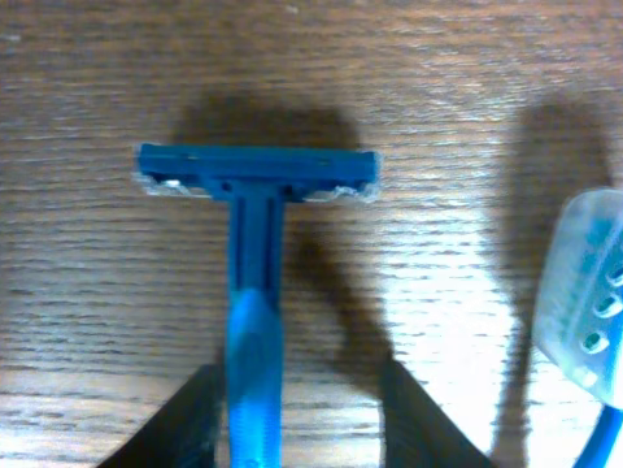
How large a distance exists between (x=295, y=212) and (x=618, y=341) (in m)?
0.059

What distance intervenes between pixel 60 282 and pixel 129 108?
0.135 feet

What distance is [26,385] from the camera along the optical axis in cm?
9.6

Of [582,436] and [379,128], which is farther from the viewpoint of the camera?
[582,436]

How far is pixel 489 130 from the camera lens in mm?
82

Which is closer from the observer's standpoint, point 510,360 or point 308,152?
point 308,152

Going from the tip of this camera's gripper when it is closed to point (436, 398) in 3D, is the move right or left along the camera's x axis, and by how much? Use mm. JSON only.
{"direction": "right", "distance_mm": 35}

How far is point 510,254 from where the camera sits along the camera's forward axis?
0.090m

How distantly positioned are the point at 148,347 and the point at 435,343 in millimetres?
65

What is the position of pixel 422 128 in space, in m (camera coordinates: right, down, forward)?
(0.021, -0.020, 0.081)

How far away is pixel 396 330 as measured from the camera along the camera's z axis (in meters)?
0.095

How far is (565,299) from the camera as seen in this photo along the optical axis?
0.264 feet

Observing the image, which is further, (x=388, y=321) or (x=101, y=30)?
(x=388, y=321)

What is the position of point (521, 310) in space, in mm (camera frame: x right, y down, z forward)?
(46, 17, 94)

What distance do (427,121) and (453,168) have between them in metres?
0.011

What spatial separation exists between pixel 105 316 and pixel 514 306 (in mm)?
90

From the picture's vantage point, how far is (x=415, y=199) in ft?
0.280

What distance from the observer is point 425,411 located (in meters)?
0.073

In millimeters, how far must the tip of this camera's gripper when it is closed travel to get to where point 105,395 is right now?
44

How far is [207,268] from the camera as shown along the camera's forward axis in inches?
3.48

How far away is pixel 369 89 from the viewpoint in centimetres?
7.8

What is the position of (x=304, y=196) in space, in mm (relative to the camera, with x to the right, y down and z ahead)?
(-1, -7, 75)

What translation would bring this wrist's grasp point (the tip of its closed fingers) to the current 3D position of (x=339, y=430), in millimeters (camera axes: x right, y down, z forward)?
(12, 14, 9)

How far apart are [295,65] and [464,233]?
4.7cm
